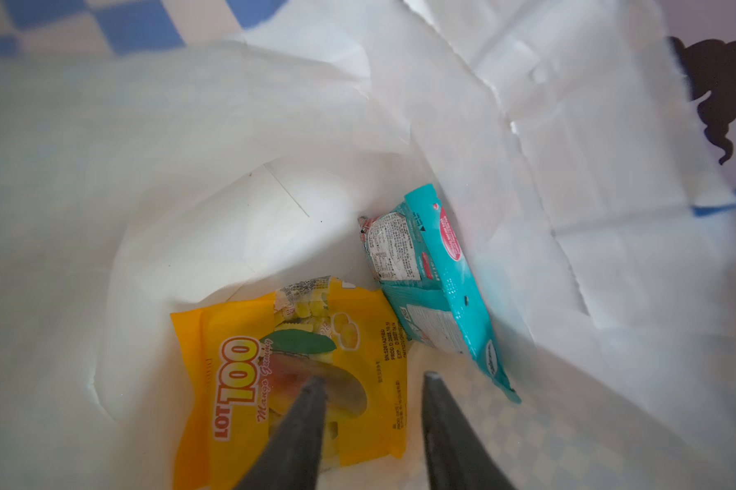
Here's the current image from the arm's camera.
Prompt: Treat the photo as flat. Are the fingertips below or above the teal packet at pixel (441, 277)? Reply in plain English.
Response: The fingertips appear below the teal packet at pixel (441, 277) in the photo.

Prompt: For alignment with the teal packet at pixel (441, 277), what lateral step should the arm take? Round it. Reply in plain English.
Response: The side-to-side move that centers the gripper on the teal packet at pixel (441, 277) is 4 centimetres to the right.

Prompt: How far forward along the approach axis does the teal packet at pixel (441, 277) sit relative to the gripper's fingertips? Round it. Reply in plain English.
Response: Looking down the gripper's axis, the fingertips are behind the teal packet at pixel (441, 277) by 7 centimetres.

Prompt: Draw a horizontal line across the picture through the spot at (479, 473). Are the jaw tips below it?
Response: No.

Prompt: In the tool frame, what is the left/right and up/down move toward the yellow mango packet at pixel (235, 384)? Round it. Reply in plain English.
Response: Aligning the claw with the yellow mango packet at pixel (235, 384) in the gripper's own frame takes 10 centimetres to the left and 11 centimetres down.

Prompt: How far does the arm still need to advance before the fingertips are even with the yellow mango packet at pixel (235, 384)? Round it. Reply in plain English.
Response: Along where the gripper points, the separation between its tips and the yellow mango packet at pixel (235, 384) is 8 centimetres.

